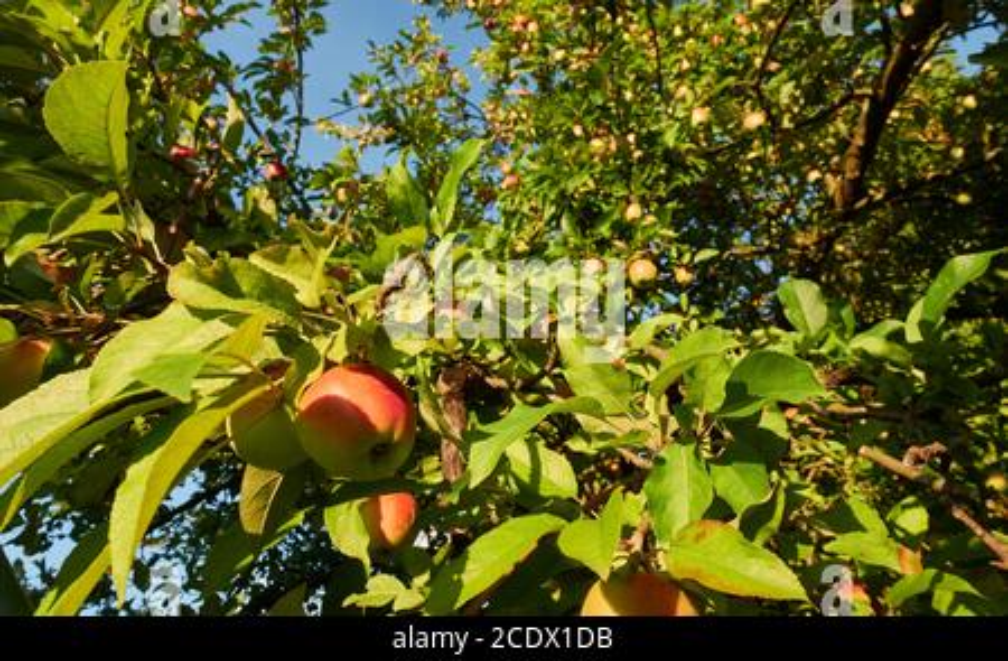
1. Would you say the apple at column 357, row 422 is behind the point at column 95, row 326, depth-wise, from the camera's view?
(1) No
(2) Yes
(1)
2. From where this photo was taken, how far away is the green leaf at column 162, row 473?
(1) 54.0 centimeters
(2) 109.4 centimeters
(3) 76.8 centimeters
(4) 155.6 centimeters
(1)
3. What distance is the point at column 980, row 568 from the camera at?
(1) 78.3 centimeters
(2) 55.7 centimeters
(1)
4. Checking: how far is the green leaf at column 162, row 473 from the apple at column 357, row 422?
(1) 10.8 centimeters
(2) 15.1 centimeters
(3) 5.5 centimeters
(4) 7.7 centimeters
(1)
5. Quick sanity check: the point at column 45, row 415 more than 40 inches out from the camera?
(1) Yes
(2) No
(2)
